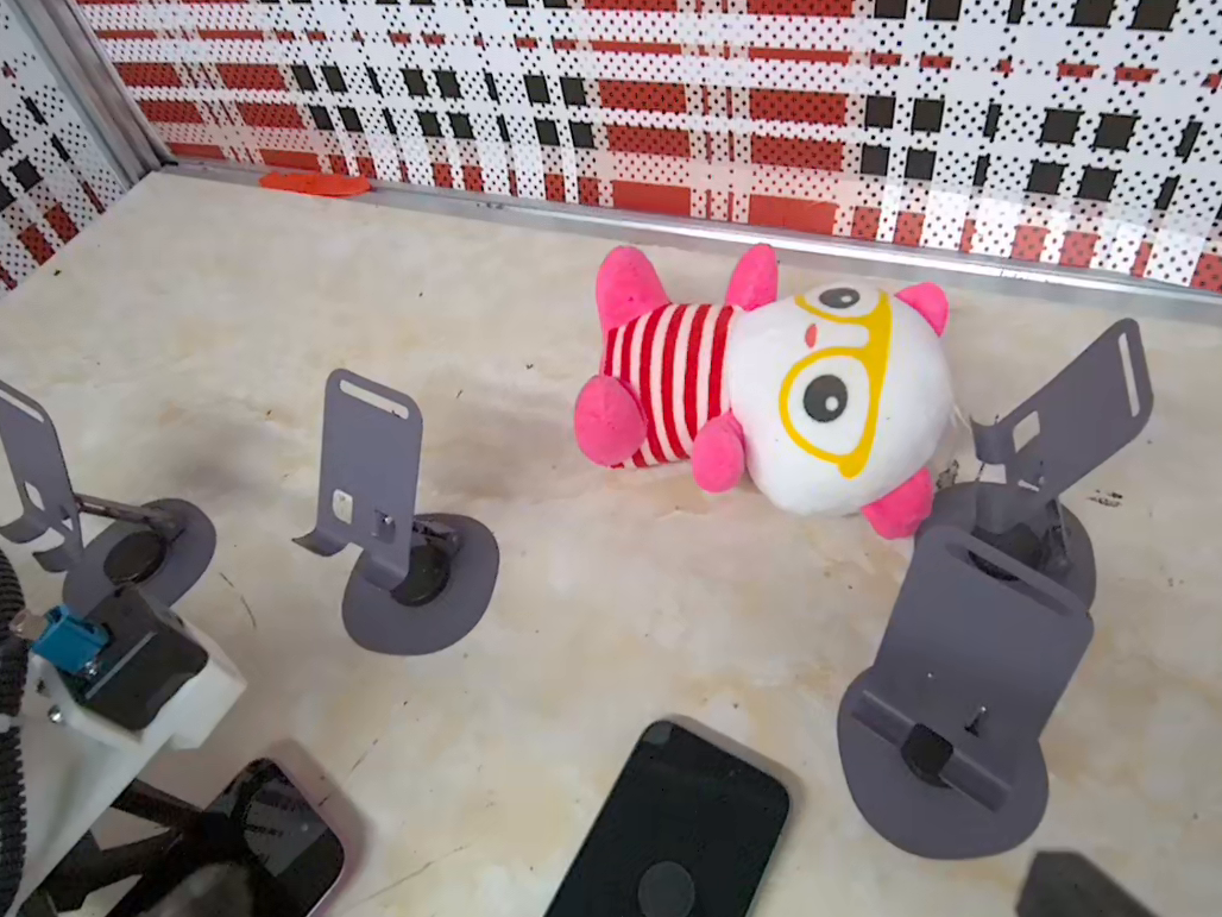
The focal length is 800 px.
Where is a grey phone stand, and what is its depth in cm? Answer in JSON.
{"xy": [943, 714], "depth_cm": 29.3}
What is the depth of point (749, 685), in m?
0.372
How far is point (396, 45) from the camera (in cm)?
62.2
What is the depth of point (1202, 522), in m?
0.390
